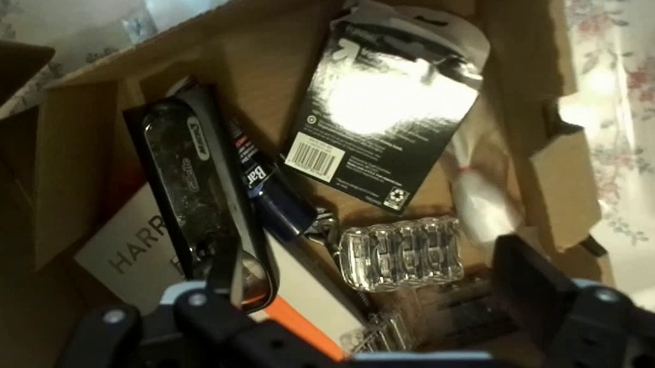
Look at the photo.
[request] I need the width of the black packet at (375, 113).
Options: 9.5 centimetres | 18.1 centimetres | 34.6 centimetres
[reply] 9.5 centimetres
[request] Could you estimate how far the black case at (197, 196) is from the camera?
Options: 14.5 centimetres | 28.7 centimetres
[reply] 28.7 centimetres
